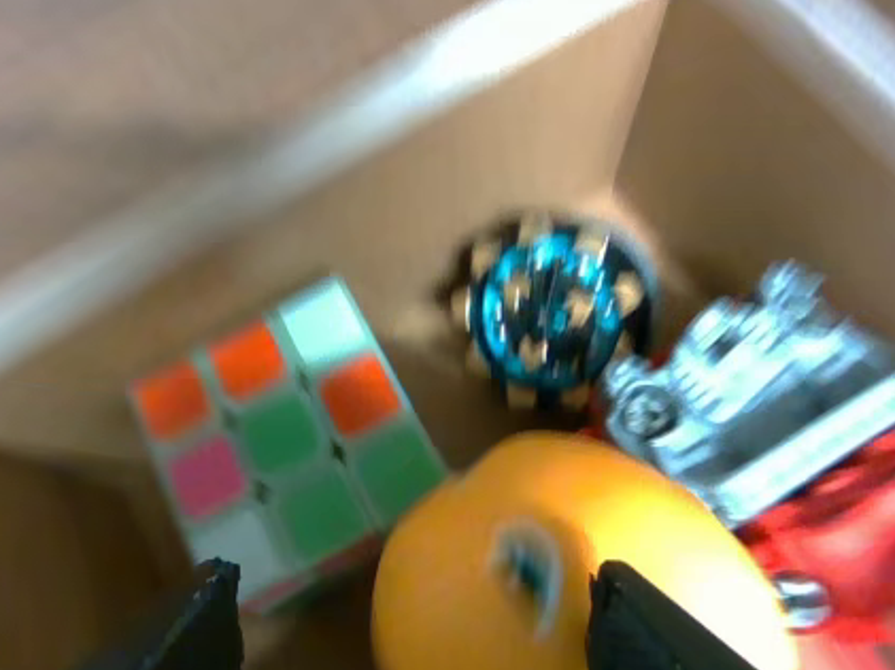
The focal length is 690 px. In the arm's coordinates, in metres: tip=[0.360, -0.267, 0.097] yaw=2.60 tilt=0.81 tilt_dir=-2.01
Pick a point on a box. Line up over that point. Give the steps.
Box: pixel (706, 107)
Where the gripper would land: (404, 600)
Gap right in the picture ≈ 0.072 m
Gap up in the picture ≈ 0.118 m
Picture right, in the arm's axes = (cos(yaw), sin(yaw)) = (cos(2.60), sin(2.60)) = (-0.857, 0.516)
Picture up, in the arm's axes = (-sin(yaw), cos(yaw)) = (-0.516, -0.857)
Move = gap right × picture right + gap up × picture up = 0.072 × (-0.857, 0.516) + 0.118 × (-0.516, -0.857) = (-0.123, -0.064) m
Target = tip + move = (0.360, -0.267) + (-0.123, -0.064) = (0.237, -0.331) m
Length of the move = √((-0.123)² + (-0.064)²) = 0.139 m
Lined up to begin with (within 0.02 m)? 0.139 ≥ 0.02, so no
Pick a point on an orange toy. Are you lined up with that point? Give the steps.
Orange toy: pixel (613, 520)
Where the gripper would land: (404, 600)
Gap right in the picture ≈ 0.031 m
Gap up in the picture ≈ 0.010 m
Picture right, in the arm's axes = (cos(yaw), sin(yaw)) = (cos(2.60), sin(2.60)) = (-0.857, 0.516)
Picture up, in the arm's axes = (-sin(yaw), cos(yaw)) = (-0.516, -0.857)
Move = gap right × picture right + gap up × picture up = 0.031 × (-0.857, 0.516) + 0.010 × (-0.516, -0.857) = (-0.032, 0.007) m
Target = tip + move = (0.360, -0.267) + (-0.032, 0.007) = (0.328, -0.260) m
Length of the move = √((-0.032)² + 0.007²) = 0.033 m
Lined up (within 0.02 m)? 0.033 ≥ 0.02, so no
